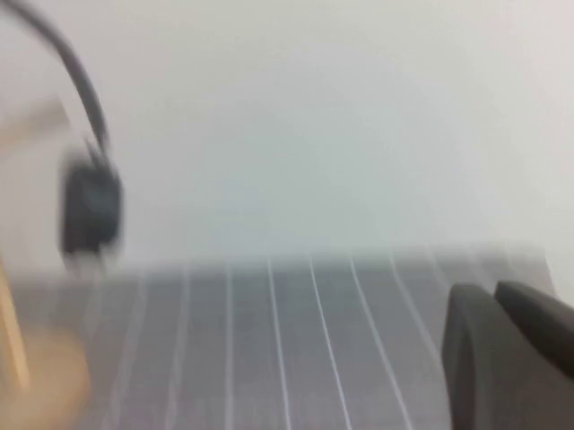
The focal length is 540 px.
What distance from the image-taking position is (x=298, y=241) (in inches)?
26.80

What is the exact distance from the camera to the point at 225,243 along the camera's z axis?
67.8 centimetres

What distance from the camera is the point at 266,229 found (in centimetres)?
68.0
